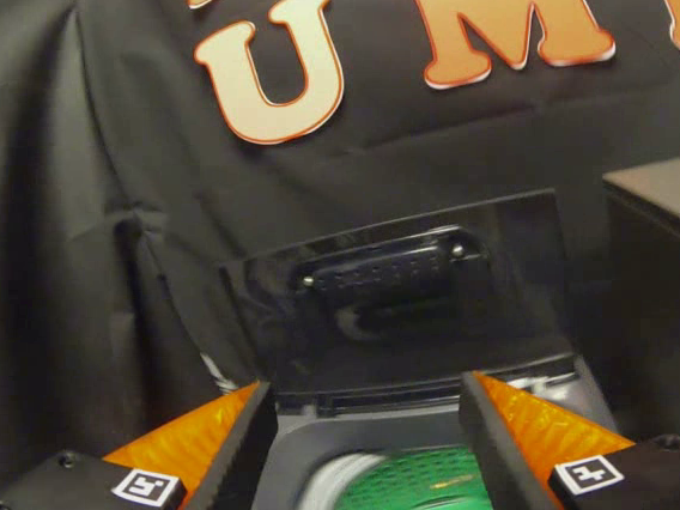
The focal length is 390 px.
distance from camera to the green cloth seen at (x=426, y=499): 39.5 centimetres.
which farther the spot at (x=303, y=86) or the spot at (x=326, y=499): The spot at (x=303, y=86).
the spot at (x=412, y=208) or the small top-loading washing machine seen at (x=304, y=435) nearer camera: The small top-loading washing machine seen at (x=304, y=435).
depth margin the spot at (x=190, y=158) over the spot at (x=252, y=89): 11.3 centimetres.
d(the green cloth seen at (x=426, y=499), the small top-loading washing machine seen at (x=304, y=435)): 18.6 centimetres.
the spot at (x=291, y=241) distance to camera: 83.2 centimetres.
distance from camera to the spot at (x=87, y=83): 72.5 centimetres.
